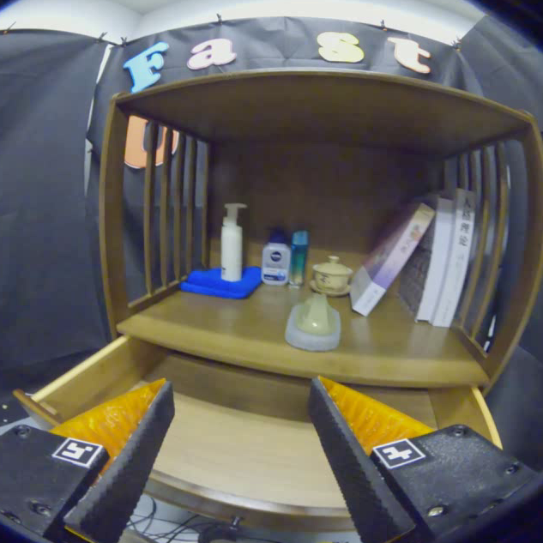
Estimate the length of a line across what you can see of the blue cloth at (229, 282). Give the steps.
True size ≈ 16.7 cm
Endpoints: (180, 284), (260, 282)
Size in pixels = √((260 − 180)² + (284 − 282)²) = 80 px
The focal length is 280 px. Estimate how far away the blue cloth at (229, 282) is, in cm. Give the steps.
Distance = focal length × true size / size in pixels = 280 × 16.7 / 80 = 58.5 cm
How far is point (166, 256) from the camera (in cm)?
49.9
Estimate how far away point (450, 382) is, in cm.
23.7
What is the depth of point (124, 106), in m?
0.30
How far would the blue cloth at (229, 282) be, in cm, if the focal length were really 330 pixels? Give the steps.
Distance = focal length × true size / size in pixels = 330 × 16.7 / 80 = 68.9 cm
